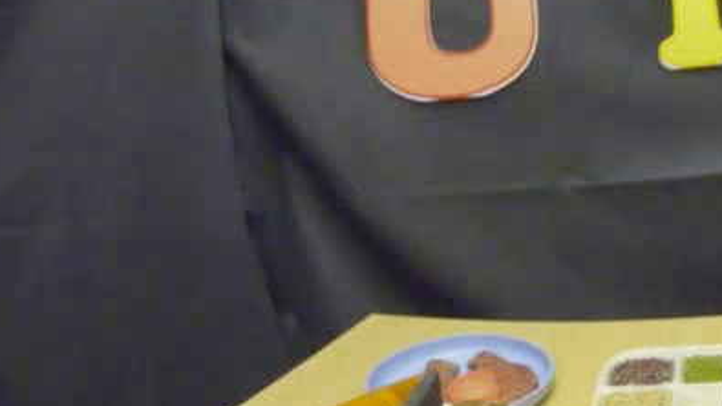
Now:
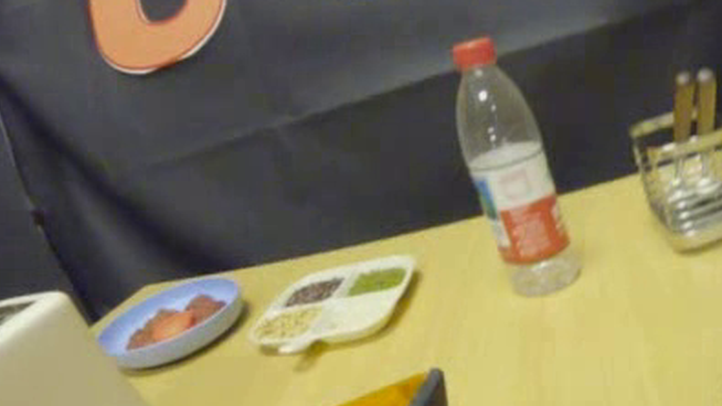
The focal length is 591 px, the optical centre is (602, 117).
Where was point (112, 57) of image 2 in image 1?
[386, 76]
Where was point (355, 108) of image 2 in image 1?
[659, 186]
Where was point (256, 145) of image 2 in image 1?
[541, 201]
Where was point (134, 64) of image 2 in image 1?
[412, 89]
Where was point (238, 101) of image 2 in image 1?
[531, 154]
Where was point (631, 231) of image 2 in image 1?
out of view
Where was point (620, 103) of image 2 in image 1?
out of view
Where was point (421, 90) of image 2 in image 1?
out of view
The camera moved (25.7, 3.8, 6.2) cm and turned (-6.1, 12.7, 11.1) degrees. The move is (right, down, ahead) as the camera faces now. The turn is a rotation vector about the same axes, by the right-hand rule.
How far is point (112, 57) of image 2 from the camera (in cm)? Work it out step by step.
In image 1: (386, 76)
Lens distortion: too large to triangulate
Depth by eye ≈ 70.2 cm
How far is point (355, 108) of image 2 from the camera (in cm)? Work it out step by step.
In image 1: (659, 186)
Lens distortion: too large to triangulate
Depth by eye ≈ 78.6 cm
